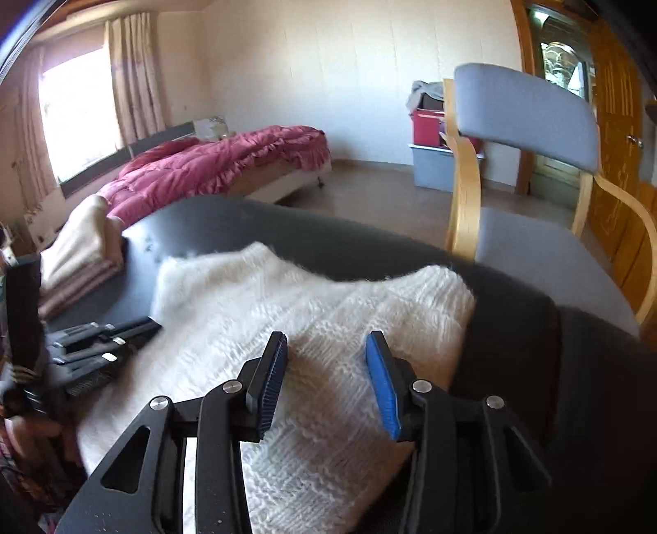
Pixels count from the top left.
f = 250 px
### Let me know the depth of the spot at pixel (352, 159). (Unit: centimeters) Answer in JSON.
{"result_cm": 244.9}

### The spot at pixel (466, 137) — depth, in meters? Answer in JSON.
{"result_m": 0.499}

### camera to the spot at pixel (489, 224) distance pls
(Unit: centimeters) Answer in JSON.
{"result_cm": 48.1}

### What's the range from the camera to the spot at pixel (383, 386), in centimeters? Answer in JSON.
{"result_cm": 8.2}

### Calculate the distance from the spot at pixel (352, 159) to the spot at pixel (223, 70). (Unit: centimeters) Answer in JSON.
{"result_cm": 232.3}

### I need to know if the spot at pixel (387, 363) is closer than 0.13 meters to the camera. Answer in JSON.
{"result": true}

